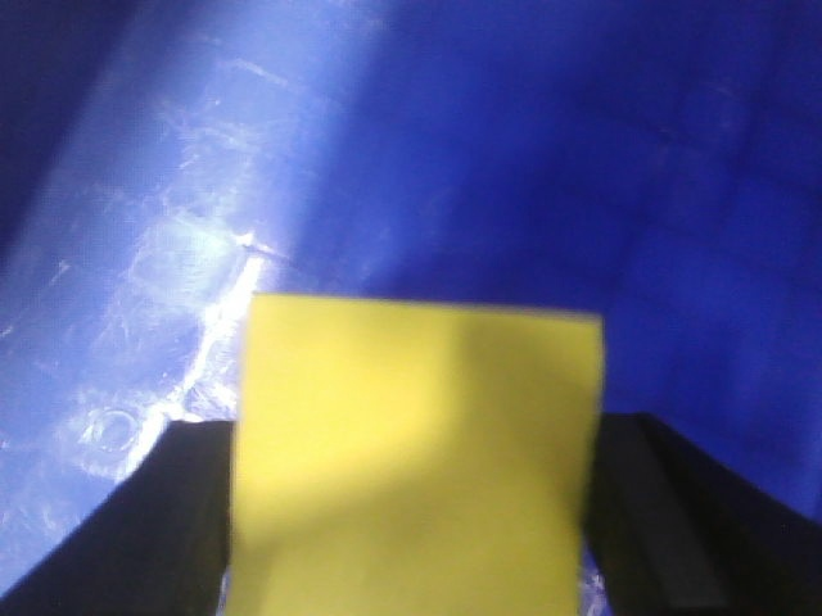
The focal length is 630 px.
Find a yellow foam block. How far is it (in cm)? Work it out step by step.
Pixel: (415, 436)
Opposite edges: (236, 454), (586, 476)
Span in pixels = √((586 - 236)² + (476 - 454)²) = 351 px
Actual span ≈ 5.3 cm
Depth = focal length · actual span / span in pixels = 630 · 5.3 / 351 = 9.5 cm
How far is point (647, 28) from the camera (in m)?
0.23
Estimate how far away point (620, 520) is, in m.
0.09
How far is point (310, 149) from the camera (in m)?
0.21
